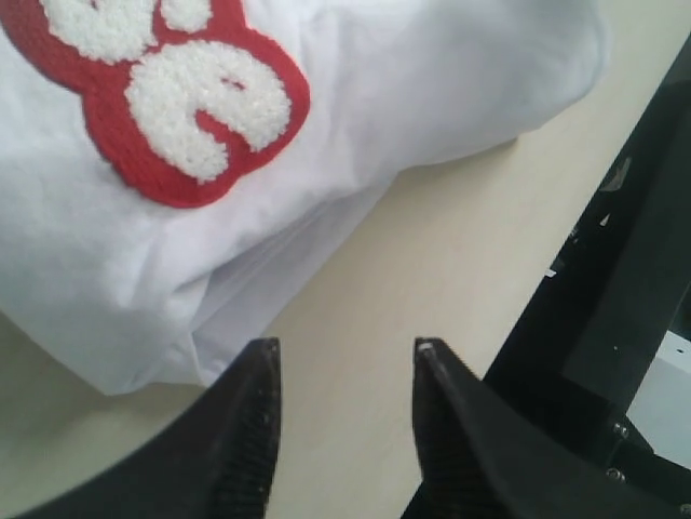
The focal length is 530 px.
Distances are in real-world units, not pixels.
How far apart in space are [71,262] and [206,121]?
5.8 cm

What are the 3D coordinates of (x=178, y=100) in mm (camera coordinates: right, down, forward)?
(-50, -41, 162)

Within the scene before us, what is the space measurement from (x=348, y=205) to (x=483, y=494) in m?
0.178

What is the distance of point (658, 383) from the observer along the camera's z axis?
0.573m

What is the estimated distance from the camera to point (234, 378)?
0.095m

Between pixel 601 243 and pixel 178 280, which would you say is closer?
pixel 178 280

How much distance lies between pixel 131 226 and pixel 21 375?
7.1 cm

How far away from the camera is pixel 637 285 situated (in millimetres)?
455

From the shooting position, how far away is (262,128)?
0.576 feet

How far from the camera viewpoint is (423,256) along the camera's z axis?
0.882 feet

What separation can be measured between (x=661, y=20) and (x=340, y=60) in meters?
0.279

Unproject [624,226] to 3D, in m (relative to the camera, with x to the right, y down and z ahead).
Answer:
(0.219, -0.007, 0.418)

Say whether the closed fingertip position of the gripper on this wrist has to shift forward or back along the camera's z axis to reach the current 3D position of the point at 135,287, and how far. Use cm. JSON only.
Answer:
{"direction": "forward", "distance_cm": 4.6}

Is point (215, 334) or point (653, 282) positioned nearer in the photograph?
point (215, 334)

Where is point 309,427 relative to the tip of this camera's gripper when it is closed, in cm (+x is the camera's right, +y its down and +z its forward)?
(-1.7, 5.6, 12.4)

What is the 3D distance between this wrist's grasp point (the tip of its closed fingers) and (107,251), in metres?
0.087

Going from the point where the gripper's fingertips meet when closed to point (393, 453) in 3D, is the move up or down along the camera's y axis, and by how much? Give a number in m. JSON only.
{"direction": "down", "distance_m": 0.078}

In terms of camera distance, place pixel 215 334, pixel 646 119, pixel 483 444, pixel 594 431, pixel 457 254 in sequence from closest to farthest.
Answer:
pixel 483 444
pixel 215 334
pixel 457 254
pixel 646 119
pixel 594 431

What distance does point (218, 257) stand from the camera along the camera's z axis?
18.1 cm

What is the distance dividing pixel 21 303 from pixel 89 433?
0.064 meters

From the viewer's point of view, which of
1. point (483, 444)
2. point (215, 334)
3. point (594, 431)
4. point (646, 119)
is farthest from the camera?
point (594, 431)

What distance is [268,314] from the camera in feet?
0.745

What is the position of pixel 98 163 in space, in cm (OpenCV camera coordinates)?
(-7.1, -2.1, 15.6)

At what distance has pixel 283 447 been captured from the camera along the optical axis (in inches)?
9.35

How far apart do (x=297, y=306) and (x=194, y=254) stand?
7.1cm

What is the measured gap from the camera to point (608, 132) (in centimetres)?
33.7

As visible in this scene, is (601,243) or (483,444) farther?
(601,243)
